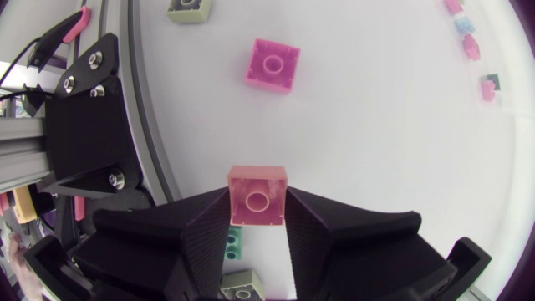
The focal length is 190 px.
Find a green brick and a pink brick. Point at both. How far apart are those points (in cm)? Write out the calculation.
Green brick: at (188, 11), depth: about 11.3 cm
Pink brick: at (273, 55), depth: about 11.8 cm
Gap in the image plane: about 7.6 cm
Depth gap = 11.8 - 11.3 = 0.5 cm
Straight-line distance = sqrt(gap in the image plane^2 + depth gap^2) = sqrt(7.6^2 + 0.5^2) = 7.6 cm
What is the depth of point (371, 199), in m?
0.14
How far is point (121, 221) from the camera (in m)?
0.04
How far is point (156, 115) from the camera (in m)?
0.14
